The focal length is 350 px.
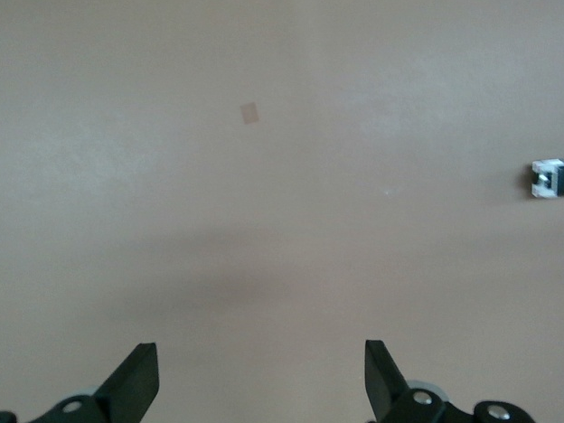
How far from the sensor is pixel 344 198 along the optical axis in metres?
0.55

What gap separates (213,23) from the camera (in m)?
0.53

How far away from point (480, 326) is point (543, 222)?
7.49 inches

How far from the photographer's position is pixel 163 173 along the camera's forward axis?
56.7cm

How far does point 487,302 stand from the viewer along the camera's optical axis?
0.55 metres

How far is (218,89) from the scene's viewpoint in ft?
1.78

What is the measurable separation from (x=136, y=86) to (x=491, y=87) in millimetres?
537

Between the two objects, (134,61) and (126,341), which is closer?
(134,61)

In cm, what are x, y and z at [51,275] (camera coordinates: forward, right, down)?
(60.8, -40.1, 11.1)

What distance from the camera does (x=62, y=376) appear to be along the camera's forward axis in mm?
634

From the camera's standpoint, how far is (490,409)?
0.314 ft

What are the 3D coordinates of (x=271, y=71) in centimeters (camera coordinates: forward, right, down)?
(53.1, -1.6, -21.1)

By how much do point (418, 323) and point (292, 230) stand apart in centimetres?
25.6

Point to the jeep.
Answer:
[549,177]

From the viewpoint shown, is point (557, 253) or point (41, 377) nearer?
point (557, 253)

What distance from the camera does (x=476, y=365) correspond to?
0.57 m

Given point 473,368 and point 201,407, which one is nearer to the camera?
point 473,368

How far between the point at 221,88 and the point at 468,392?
641 mm
